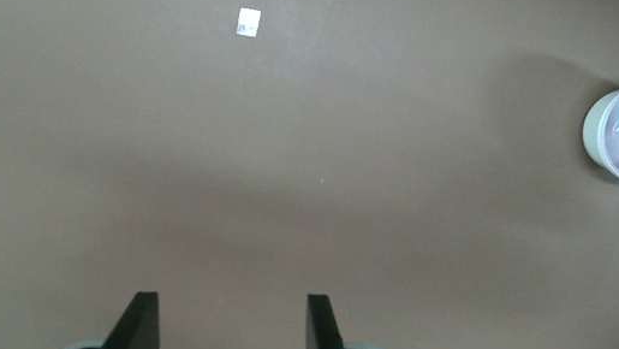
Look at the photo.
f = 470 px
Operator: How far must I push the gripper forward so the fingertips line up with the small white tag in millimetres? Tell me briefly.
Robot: Something like 401mm.
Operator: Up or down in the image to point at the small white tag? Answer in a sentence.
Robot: It's up.
